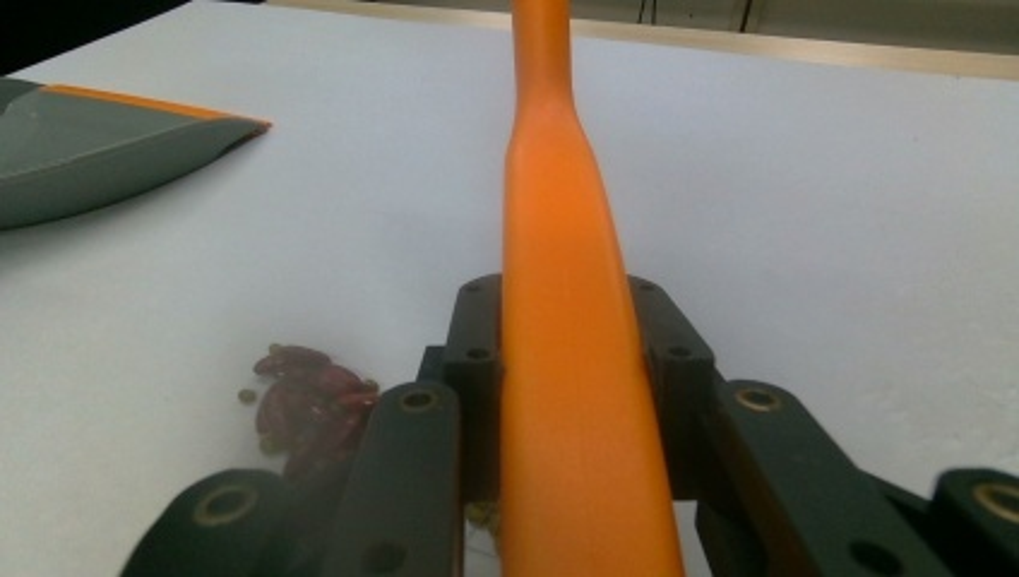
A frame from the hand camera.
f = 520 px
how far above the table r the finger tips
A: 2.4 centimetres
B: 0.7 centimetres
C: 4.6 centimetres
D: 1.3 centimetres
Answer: C: 4.6 centimetres
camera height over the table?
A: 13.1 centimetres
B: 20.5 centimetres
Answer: A: 13.1 centimetres
